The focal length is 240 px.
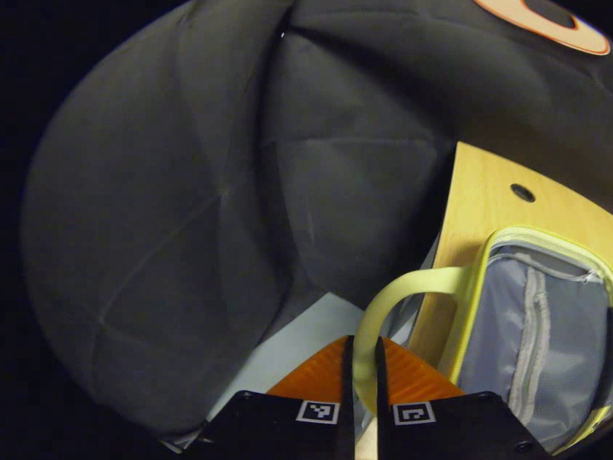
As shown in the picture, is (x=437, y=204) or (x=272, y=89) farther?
(x=437, y=204)

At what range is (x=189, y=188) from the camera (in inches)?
13.89

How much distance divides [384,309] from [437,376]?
0.061 meters

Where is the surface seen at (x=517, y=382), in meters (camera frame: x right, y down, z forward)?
(0.152, 0.139, 0.084)

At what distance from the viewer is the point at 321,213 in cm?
58.3

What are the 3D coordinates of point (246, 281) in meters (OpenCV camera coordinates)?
(-0.156, 0.141, 0.562)

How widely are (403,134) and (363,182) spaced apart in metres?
0.153

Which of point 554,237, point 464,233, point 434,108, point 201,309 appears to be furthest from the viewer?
point 201,309

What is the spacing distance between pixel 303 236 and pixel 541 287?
1.840 ft

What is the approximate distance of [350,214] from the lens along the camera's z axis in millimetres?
568

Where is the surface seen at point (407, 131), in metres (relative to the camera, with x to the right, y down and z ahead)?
(0.202, -0.247, 0.426)

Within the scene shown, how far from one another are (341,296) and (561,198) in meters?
0.768

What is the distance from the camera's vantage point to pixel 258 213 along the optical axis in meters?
0.509

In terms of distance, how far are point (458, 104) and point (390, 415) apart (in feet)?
1.725

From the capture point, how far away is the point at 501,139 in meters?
0.323

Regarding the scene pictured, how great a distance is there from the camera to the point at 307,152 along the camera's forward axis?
1.596 ft

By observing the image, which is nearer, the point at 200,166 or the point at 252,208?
the point at 200,166

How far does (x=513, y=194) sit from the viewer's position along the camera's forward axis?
0.956 ft

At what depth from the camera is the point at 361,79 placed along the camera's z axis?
1.222 ft

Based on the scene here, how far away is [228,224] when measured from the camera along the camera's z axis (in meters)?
0.454

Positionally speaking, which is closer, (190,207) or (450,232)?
(450,232)

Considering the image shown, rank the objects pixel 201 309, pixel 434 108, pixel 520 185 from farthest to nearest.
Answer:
pixel 201 309, pixel 434 108, pixel 520 185

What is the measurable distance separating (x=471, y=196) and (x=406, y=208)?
9.18 inches
